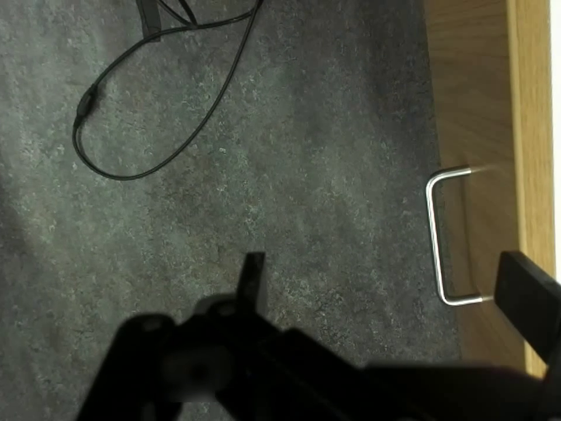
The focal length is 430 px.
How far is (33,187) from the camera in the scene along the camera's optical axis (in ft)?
4.016

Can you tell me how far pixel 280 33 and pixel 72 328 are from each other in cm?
109.9

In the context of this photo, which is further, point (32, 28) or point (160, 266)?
point (160, 266)

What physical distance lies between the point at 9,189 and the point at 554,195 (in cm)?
136.0

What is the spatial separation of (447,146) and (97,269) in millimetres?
1219

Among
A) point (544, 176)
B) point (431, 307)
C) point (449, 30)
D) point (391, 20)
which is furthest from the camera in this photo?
point (431, 307)

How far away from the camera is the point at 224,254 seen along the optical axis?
1254 mm

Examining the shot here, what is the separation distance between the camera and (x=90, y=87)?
1102mm

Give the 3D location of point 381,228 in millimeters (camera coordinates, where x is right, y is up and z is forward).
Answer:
(279, -49, 1174)

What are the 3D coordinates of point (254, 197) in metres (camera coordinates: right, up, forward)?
(-0.071, 0.036, 1.183)

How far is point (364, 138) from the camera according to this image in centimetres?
109.6

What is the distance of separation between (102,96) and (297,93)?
1.640 feet

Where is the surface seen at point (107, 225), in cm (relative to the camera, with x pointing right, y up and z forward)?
(-49.4, -4.3, 125.0)

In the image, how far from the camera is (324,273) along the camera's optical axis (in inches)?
48.91

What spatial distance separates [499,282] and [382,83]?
3.164 feet

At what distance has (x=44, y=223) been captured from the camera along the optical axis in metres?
1.261

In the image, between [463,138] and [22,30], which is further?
[22,30]

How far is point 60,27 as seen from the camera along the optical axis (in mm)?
1063

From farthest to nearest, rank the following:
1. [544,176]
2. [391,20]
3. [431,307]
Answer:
[431,307] > [391,20] > [544,176]

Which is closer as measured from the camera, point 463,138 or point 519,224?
point 519,224

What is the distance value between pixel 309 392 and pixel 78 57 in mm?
1199

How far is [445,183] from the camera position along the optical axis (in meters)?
0.334

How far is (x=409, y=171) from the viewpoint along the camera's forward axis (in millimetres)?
1110
